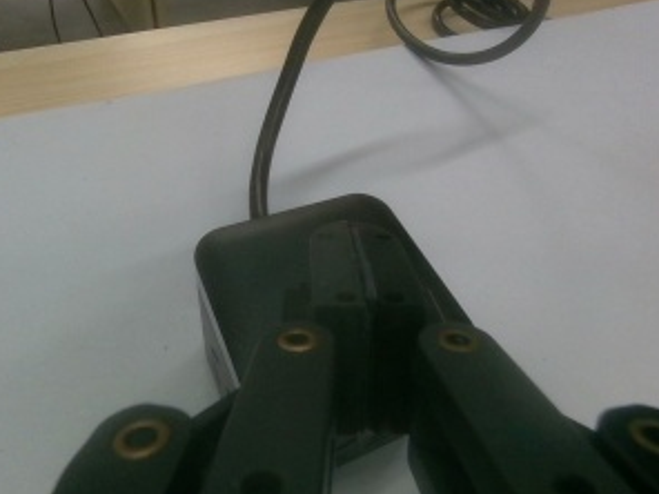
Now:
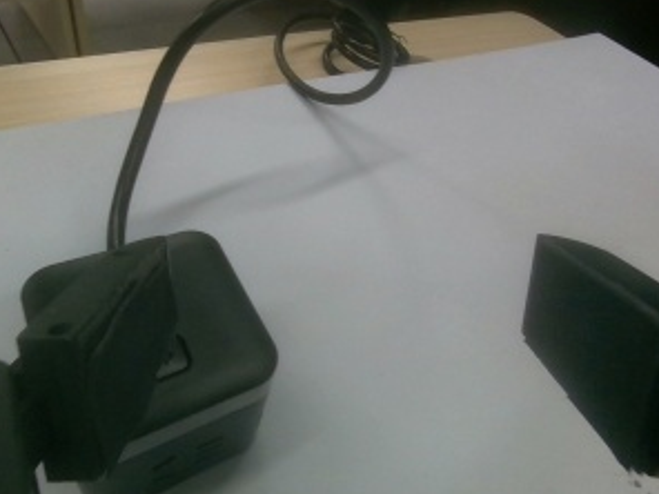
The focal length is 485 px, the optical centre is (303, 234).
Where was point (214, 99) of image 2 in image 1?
[330, 62]
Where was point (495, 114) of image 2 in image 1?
[635, 74]
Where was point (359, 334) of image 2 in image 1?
[512, 313]
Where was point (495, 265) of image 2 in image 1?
[655, 242]
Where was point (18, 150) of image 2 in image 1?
[144, 115]
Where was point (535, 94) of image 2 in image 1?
out of view
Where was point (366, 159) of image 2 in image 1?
[497, 124]
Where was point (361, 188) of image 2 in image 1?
[496, 155]
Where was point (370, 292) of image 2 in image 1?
[519, 267]
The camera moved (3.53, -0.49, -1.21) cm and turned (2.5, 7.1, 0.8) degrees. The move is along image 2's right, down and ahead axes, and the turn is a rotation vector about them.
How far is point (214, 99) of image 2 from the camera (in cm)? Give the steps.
Match in image 1: (330, 62)
Lens distortion: small
Without the rotation = (330, 62) rotated by (-2.5, -7.1, -0.8) degrees = (268, 85)
Shift in x = 268 - 214 = 54 px
Pixels from centre = 268 - 303 = -35 px
Depth = (focal length * move right - pixels from centre * move ahead) / shift = (485 * 3.53 - (-35) * (-1.21)) / 54 = (1712.05 - 42.35) / 54 = 1669.7 / 54 = 30.9 cm
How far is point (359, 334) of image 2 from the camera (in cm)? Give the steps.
Match in image 1: (512, 313)
Lens distortion: small
Without the rotation = (512, 313) rotated by (-2.5, -7.1, -0.8) degrees = (446, 329)
Shift in x = 446 - 359 = 87 px
Pixels from centre = 446 - 303 = 143 px
Depth = (focal length * move right - pixels from centre * move ahead) / shift = (485 * 3.53 - 143 * (-1.21)) / 87 = (1712.05 - (-173.03)) / 87 = 1885.08 / 87 = 21.7 cm
